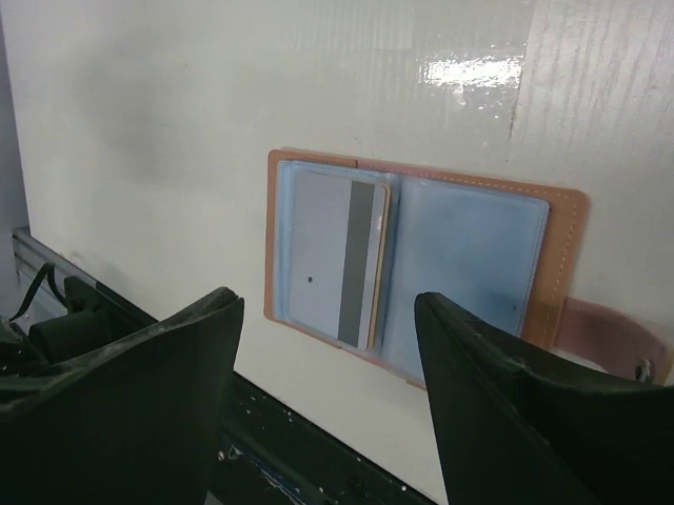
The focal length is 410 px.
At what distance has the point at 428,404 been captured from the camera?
0.674 ft

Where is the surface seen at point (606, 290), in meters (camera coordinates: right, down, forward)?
(0.099, 0.015, 0.149)

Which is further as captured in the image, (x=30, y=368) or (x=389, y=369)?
(x=30, y=368)

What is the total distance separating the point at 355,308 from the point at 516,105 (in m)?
0.120

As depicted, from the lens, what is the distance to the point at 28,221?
0.593 metres

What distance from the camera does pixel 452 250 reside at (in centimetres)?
18.0

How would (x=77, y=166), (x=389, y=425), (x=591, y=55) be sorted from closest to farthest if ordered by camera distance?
(x=591, y=55), (x=389, y=425), (x=77, y=166)

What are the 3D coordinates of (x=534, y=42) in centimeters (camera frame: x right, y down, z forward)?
(7.3, -7.6, 14.9)

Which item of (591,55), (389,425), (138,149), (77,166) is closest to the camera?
(591,55)

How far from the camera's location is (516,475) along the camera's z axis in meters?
0.070

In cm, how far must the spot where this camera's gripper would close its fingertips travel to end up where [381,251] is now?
6.1

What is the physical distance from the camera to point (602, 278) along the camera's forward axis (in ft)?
0.489

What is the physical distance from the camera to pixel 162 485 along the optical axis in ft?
0.272

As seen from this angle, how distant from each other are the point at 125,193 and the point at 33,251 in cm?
29.1

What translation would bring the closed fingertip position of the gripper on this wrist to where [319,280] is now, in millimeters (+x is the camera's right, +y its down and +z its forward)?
(-6, -1, 81)

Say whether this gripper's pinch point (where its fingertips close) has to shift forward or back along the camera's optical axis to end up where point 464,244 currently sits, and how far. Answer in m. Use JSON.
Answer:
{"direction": "forward", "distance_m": 0.027}

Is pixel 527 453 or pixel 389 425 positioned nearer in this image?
pixel 527 453

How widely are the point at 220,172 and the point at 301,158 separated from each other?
2.83 inches

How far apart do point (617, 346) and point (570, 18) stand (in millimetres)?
118

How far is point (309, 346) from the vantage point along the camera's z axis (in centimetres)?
25.0

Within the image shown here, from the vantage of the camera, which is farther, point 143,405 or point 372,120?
point 372,120

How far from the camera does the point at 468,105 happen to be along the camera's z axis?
16.8cm

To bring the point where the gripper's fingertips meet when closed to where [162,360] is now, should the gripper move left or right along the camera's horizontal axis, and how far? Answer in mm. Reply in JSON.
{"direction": "left", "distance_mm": 33}

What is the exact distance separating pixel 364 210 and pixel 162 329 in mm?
124

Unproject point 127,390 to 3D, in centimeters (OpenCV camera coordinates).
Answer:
(-3.5, 2.4, 6.9)

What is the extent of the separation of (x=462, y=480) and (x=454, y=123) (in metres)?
0.133

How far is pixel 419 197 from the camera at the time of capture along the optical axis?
0.612 feet
